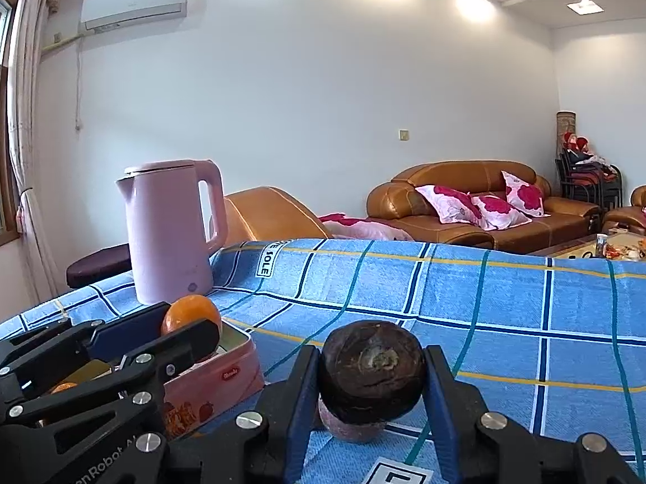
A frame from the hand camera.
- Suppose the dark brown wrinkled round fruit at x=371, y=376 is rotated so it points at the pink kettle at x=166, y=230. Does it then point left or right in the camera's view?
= left
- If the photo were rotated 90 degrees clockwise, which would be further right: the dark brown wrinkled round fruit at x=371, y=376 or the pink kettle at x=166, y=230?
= the pink kettle
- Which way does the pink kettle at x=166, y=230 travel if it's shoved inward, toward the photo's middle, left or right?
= right
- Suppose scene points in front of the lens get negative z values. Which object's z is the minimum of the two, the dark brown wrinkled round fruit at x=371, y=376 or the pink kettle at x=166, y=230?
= the pink kettle
